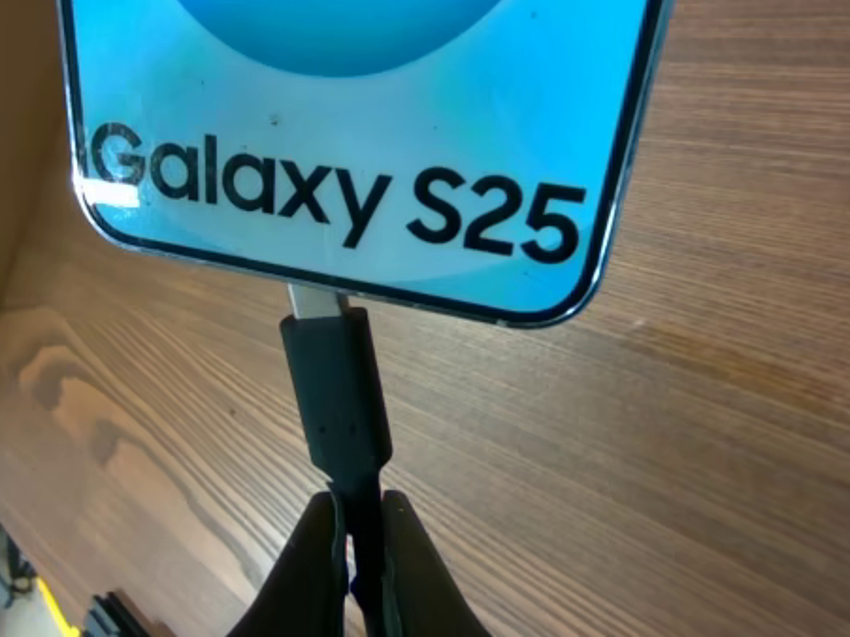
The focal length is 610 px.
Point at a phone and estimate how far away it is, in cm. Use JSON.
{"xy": [359, 112], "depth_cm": 6.7}
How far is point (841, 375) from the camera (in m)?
0.263
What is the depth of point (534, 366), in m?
0.347
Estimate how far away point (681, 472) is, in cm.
29.3
